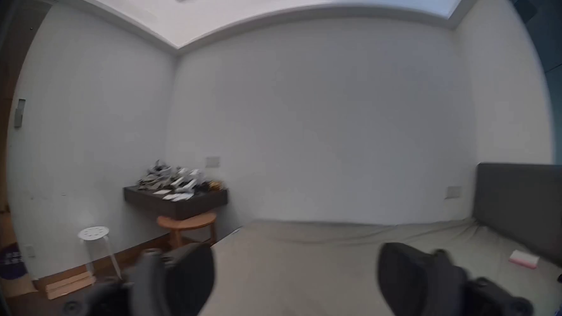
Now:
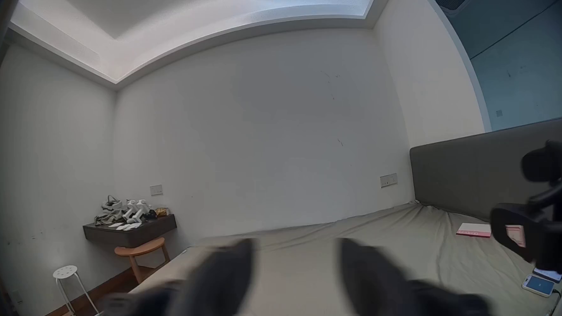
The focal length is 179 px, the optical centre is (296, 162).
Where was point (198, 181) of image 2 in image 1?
[260, 159]
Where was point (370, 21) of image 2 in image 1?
[453, 22]
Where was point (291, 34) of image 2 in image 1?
[373, 22]
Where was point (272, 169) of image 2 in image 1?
[344, 159]
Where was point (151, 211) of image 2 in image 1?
[204, 183]
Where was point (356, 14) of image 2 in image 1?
[440, 12]
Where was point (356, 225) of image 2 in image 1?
[418, 232]
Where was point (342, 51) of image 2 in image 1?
[423, 49]
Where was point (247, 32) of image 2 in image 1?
[328, 13]
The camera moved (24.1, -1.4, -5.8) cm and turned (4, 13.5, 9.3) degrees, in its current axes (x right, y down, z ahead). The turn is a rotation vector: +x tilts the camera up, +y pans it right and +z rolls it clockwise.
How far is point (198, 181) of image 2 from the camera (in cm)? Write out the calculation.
In image 1: (260, 159)
Lens distortion: too large to triangulate
Depth by eye ≈ 144.7 cm
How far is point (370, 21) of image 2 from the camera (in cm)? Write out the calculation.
In image 1: (453, 22)
Lens distortion: too large to triangulate
Depth by eye ≈ 139.3 cm
